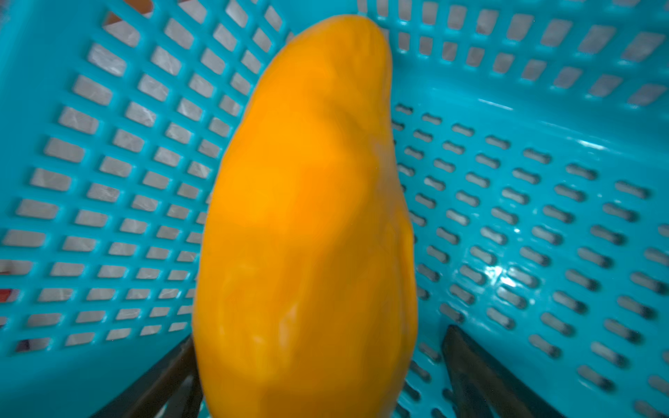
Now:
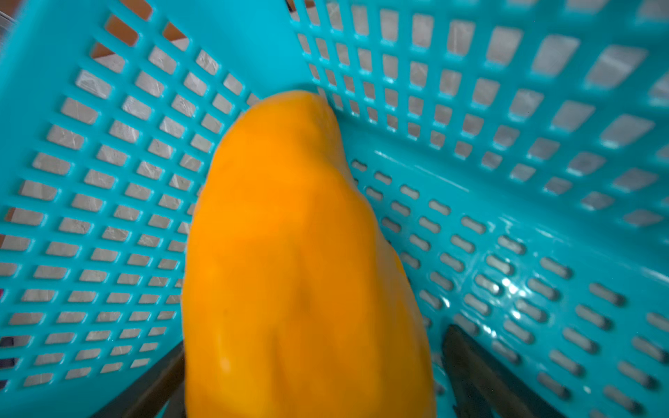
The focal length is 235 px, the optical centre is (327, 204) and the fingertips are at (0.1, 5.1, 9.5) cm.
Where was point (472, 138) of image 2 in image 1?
[550, 50]
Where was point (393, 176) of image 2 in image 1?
[441, 118]
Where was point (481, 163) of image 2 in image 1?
[550, 88]
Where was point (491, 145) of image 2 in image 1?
[574, 56]
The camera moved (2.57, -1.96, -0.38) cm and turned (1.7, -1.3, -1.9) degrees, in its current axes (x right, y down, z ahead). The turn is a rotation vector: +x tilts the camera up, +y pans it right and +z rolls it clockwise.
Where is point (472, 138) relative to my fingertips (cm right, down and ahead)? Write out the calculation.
Same point in image 1: (550, 50)
Lens distortion: small
Corrected for the turn = (550, 50) rotated by (-1.7, 1.3, 1.9) degrees = (561, 64)
Parallax in x = 561 - 472 = 89 px
Pixels from centre = 561 - 327 = 234 px
Depth = (focal length * move right - pixels from centre * move ahead) / parallax = (235 * 2.57 - 234 * (-0.38)) / 89 = (603.95 - (-88.92)) / 89 = 692.87 / 89 = 7.8 cm
Right of the camera ≈ 4.8 cm
Down from the camera ≈ -2.0 cm
Offset = (right, down, depth) - fingertips = (4.8, -2.0, 7.8) - (0.1, 5.1, 9.5) = (4.7, -7.1, -1.7) cm
Between the fingers? no
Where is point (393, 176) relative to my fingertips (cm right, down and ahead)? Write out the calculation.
Same point in image 1: (441, 118)
Lens distortion: small
Corrected for the turn = (441, 118) rotated by (-1.7, 1.3, 1.9) degrees = (449, 129)
Parallax in x = 449 - 393 = 56 px
Pixels from centre = 449 - 327 = 122 px
Depth = (focal length * move right - pixels from centre * move ahead) / parallax = (235 * 2.57 - 122 * (-0.38)) / 56 = (603.95 - (-46.36)) / 56 = 650.31 / 56 = 11.6 cm
Right of the camera = (x - centre x) * depth / focal length = (393 - 327) * 11.6 / 235 = 3.3 cm
Down from the camera = (y - centre y) * depth / focal length = (176 - 204) * 11.6 / 235 = -1.4 cm
Offset = (right, down, depth) - fingertips = (3.3, -1.4, 11.6) - (0.1, 5.1, 9.5) = (3.2, -6.5, 2.1) cm
Between the fingers? no
